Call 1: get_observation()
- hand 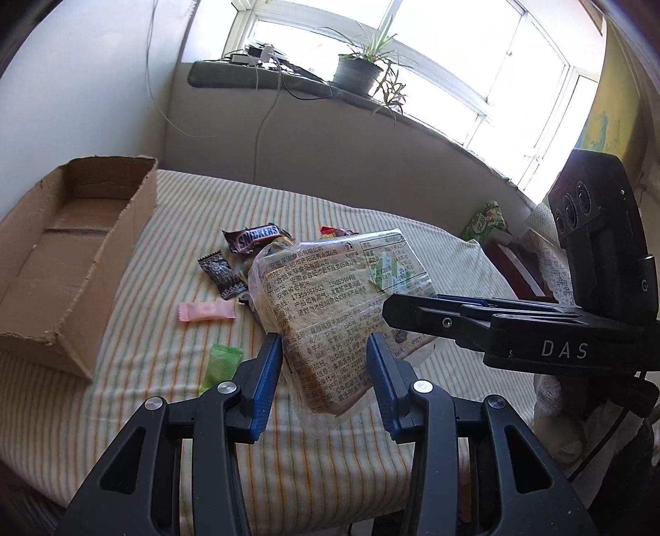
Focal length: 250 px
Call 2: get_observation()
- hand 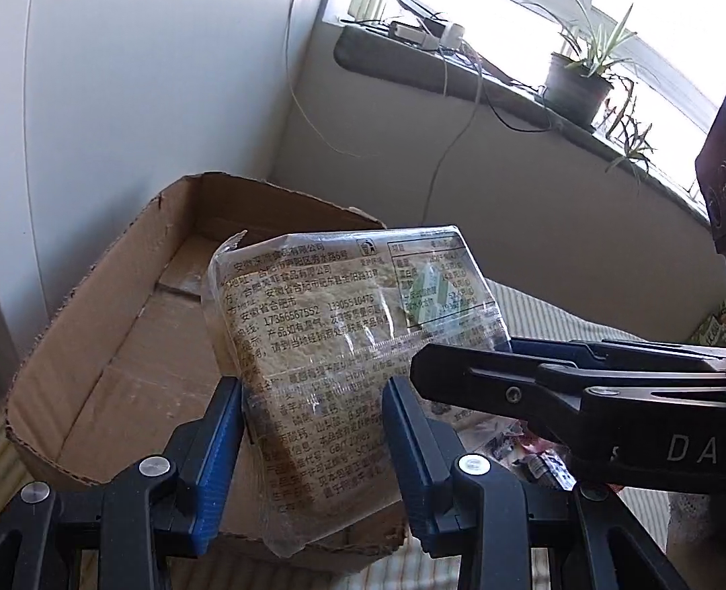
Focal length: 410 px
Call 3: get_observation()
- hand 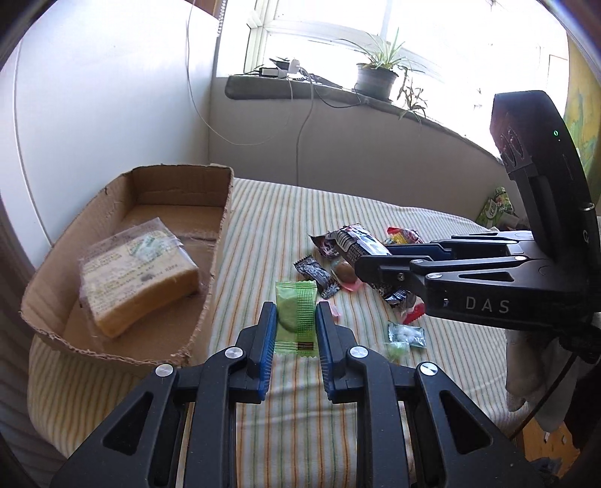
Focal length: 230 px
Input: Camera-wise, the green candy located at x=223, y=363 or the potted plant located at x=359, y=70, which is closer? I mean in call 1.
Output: green candy
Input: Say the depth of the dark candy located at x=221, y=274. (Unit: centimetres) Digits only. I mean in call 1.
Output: 22.2
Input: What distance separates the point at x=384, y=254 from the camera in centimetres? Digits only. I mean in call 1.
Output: 15.6
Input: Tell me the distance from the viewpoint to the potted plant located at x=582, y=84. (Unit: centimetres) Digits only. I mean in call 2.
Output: 62.5
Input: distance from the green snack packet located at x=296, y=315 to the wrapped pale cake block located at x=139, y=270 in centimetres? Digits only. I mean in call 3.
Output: 13.7
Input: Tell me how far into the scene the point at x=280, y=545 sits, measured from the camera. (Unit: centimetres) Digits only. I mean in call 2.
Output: 10.7
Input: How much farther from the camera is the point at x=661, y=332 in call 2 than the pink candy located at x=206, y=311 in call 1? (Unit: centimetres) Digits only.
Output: 69.0
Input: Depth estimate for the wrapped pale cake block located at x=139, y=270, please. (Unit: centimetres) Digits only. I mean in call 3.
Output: 16.0
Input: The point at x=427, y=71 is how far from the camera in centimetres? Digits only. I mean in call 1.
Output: 107.4
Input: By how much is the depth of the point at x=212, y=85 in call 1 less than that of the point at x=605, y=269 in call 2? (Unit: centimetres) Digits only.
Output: 31.1
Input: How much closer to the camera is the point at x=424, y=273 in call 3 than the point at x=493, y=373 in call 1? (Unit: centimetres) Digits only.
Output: 15.1
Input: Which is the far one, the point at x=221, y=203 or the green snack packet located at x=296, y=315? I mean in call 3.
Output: point at x=221, y=203
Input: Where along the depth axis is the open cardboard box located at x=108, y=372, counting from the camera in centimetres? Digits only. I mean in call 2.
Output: 20.1
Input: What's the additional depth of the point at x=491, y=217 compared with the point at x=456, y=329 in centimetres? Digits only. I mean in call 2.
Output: 60.8
